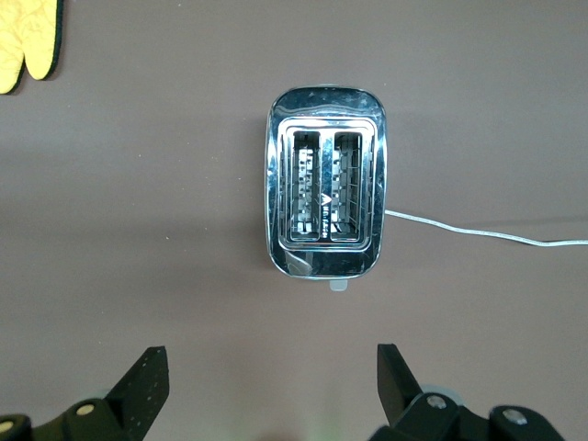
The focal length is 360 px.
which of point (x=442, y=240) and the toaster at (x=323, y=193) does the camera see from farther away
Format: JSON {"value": "point (x=442, y=240)"}
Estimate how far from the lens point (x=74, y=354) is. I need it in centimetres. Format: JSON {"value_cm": 68.9}
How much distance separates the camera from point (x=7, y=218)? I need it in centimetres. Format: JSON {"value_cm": 64.8}
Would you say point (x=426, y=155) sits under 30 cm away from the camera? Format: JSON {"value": false}
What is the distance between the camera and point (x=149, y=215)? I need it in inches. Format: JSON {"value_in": 25.5}
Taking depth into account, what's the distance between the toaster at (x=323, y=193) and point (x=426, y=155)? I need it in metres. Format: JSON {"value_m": 0.268}
